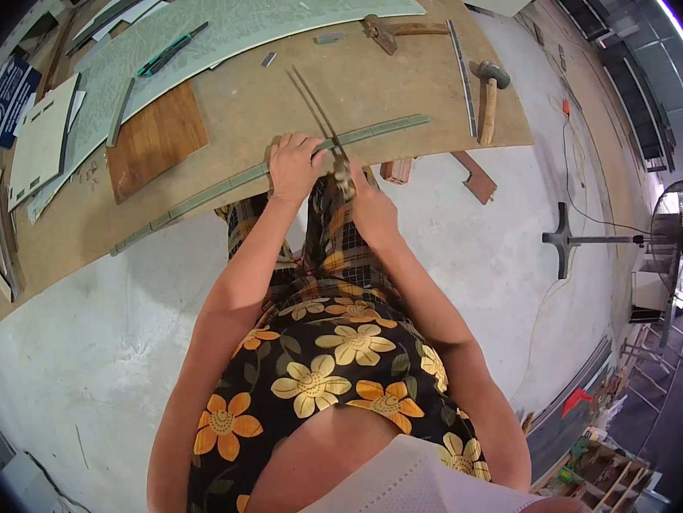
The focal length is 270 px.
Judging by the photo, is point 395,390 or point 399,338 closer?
point 395,390

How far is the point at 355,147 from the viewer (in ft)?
1.507

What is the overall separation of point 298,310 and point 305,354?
0.469ft

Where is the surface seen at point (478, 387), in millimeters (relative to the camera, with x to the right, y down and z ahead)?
(158, 151, 250)

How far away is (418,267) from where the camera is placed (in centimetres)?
39.6

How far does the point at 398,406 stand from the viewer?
8.06 inches

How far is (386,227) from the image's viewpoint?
1.315ft

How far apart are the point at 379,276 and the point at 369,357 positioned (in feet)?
0.723

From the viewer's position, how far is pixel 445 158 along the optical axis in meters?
1.064

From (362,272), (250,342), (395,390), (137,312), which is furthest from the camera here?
(137,312)

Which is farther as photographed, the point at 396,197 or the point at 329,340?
the point at 396,197

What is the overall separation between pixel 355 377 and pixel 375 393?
0.027 metres

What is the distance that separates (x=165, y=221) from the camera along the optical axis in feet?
1.279

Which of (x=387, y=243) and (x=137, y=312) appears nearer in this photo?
(x=387, y=243)

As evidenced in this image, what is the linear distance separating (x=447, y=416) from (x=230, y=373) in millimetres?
209

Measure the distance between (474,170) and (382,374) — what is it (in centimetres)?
114.8

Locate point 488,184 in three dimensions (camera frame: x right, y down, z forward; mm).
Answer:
(706, -350, 1099)

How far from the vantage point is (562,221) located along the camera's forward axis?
1.179m

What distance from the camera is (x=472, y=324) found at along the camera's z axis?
112.2 centimetres

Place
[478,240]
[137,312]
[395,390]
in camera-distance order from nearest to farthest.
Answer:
[395,390], [137,312], [478,240]

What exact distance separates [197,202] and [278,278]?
20.0 centimetres

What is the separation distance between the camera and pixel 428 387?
241 mm

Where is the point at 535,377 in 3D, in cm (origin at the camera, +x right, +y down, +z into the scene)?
(119.5, 74.7, 116.9)
